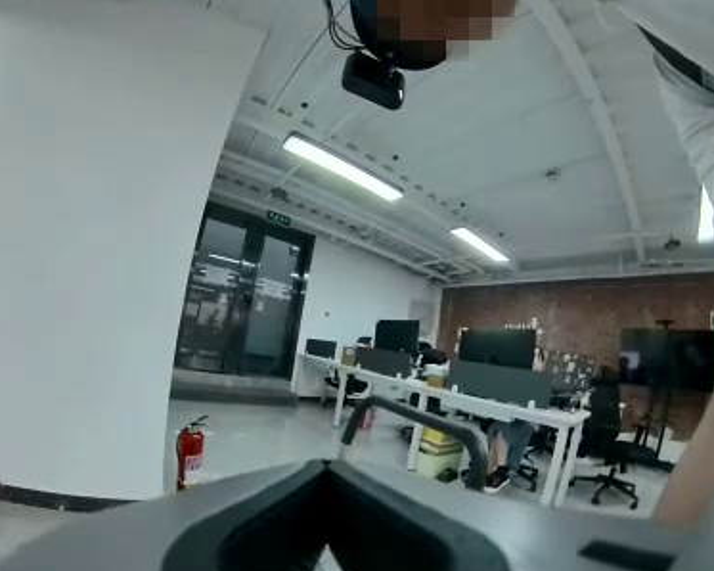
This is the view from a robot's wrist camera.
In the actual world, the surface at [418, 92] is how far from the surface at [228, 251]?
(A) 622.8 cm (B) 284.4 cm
(B) 284.4 cm
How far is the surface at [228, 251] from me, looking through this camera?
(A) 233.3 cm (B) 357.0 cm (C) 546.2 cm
(B) 357.0 cm
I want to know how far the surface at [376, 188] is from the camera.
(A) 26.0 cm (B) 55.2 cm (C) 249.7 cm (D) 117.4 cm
(C) 249.7 cm
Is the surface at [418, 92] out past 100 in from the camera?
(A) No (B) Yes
(A) No
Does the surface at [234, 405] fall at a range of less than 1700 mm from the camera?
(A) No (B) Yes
(A) No
